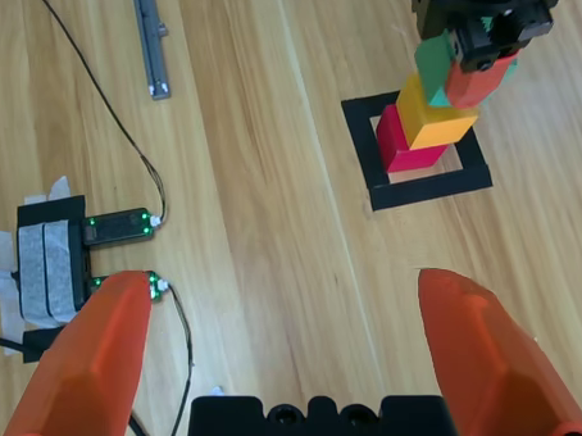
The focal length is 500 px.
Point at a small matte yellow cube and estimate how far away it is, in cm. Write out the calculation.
Pixel: (428, 126)
Edges: (398, 102), (460, 137)
Size in pixels = √((460 − 398)² + (137 − 102)²) = 71 px
Physical size ≈ 5.1 cm
Distance = focal length × physical size ÷ size in pixels = 500 × 5.1 ÷ 71 = 35.9 cm
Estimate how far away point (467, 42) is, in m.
0.241
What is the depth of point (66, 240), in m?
0.386
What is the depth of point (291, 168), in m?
0.417
